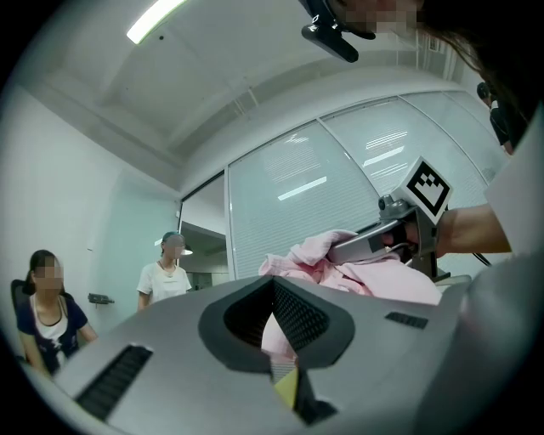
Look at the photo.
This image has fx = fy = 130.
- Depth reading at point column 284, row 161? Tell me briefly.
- Point column 284, row 161 sits about 40.5 inches away.
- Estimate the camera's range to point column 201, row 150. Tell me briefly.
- It's 77.7 inches away.
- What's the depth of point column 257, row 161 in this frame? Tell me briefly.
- Roughly 46.3 inches from the viewpoint.
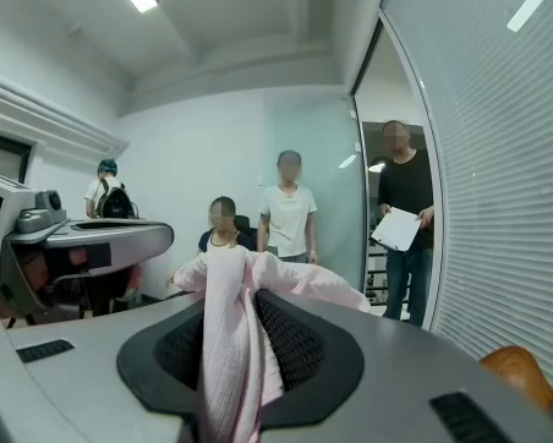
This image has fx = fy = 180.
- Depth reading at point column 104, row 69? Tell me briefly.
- Point column 104, row 69 sits about 56.2 inches away.
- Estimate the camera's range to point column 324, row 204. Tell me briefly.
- It's 65.1 inches away.
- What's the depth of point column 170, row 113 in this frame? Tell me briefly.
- Roughly 70.4 inches from the viewpoint.
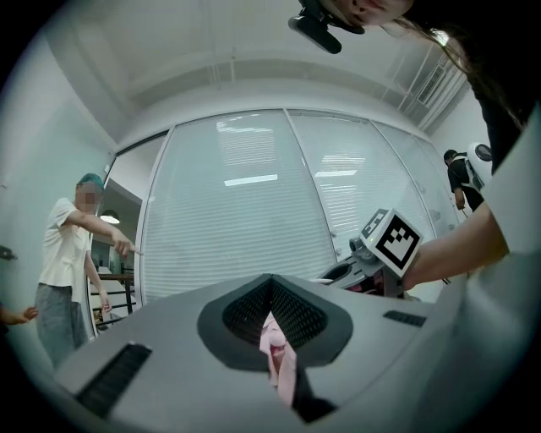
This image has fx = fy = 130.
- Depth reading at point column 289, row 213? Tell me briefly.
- Point column 289, row 213 sits about 26.3 inches away.
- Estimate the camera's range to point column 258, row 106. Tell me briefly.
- It's 40.5 inches away.
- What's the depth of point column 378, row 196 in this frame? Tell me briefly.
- Roughly 28.8 inches from the viewpoint.
